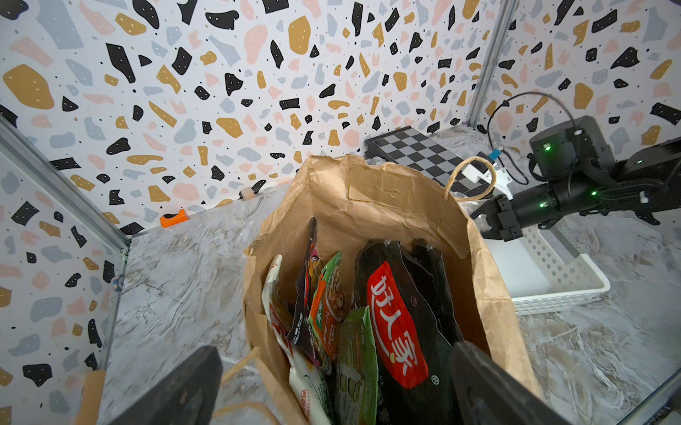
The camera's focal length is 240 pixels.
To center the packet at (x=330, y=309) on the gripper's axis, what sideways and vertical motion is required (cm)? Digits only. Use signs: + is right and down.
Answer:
-0.7, 11.5
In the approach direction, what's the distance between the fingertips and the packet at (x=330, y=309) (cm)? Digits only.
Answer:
13.4
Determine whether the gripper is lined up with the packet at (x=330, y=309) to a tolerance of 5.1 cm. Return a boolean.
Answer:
false
